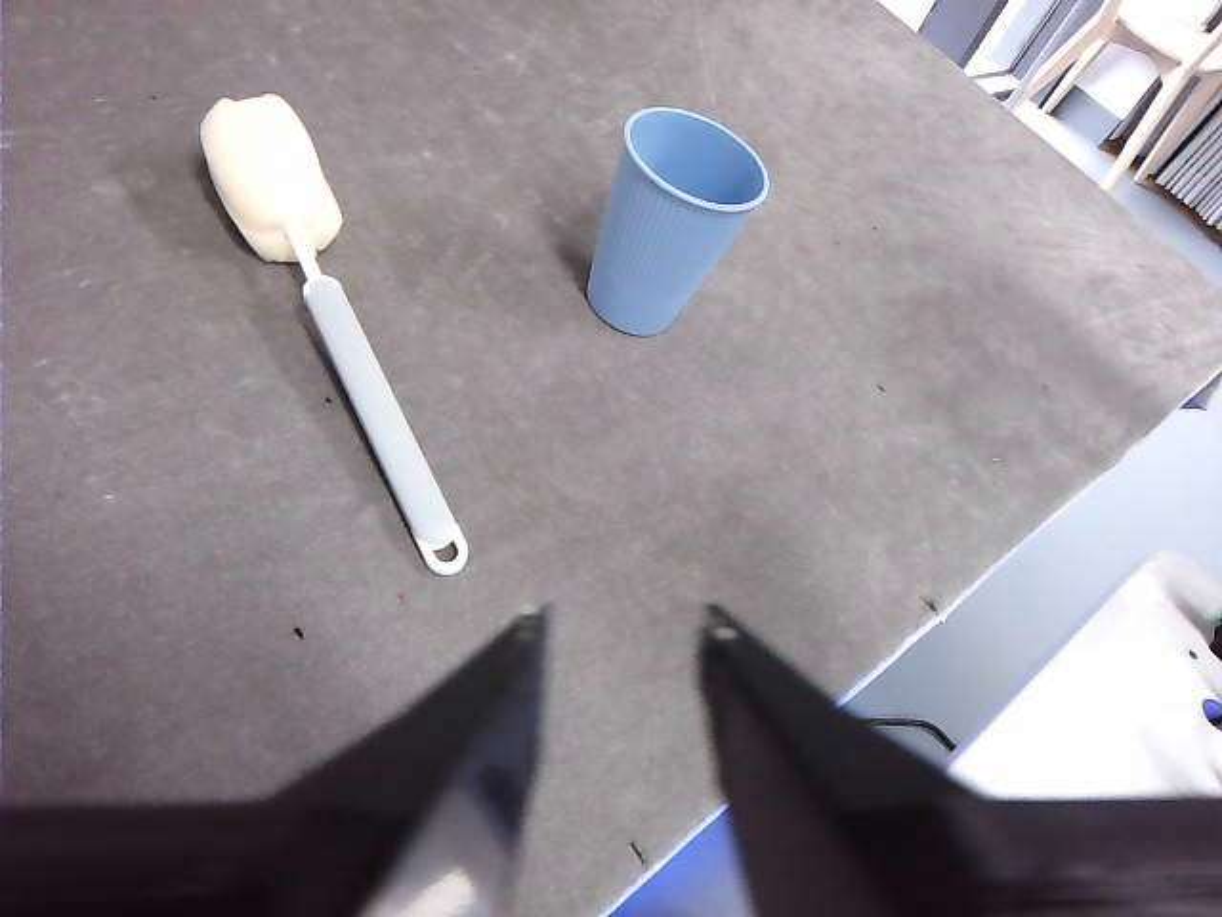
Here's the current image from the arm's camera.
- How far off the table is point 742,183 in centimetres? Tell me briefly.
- Its height is 9.1 centimetres.
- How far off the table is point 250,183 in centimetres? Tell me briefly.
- It's 4.4 centimetres up.
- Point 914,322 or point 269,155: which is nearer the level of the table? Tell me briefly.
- Point 914,322 is lower.
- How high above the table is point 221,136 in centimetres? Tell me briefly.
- Its height is 5.2 centimetres.
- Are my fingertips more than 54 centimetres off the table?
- Nope.
